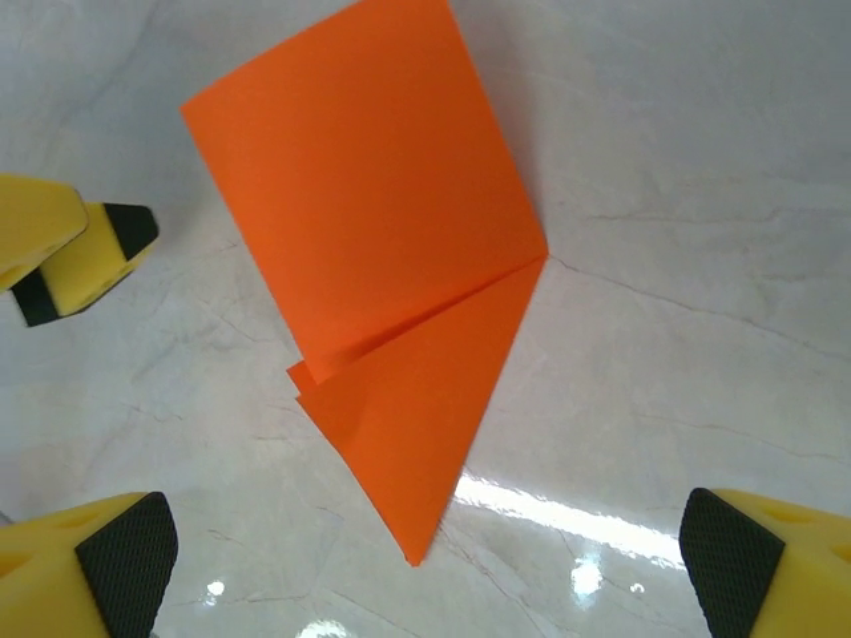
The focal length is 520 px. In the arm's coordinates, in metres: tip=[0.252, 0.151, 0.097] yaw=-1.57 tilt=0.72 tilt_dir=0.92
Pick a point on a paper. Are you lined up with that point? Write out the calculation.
Paper: pixel (386, 253)
Spot straight below the gripper: (589, 418)
Error right in the image ~ -0.058 m
Error up in the image ~ 0.054 m
Image right, in the arm's axes = (cos(yaw), sin(yaw)) = (cos(-1.57), sin(-1.57)) = (0.001, -1.000)
Image up, in the arm's axes = (-sin(yaw), cos(yaw)) = (1.000, 0.001)
Move = error right * image right + error up * image up = -0.058 * (0.001, -1.000) + 0.054 * (1.000, 0.001) = (0.054, 0.058) m
Target = tip + move = (0.252, 0.151) + (0.054, 0.058) = (0.306, 0.209) m
Distance to move = sqrt(0.054**2 + 0.058**2) = 0.079 m
Lined up (within 0.02 m)? 0.079 >= 0.02, so no
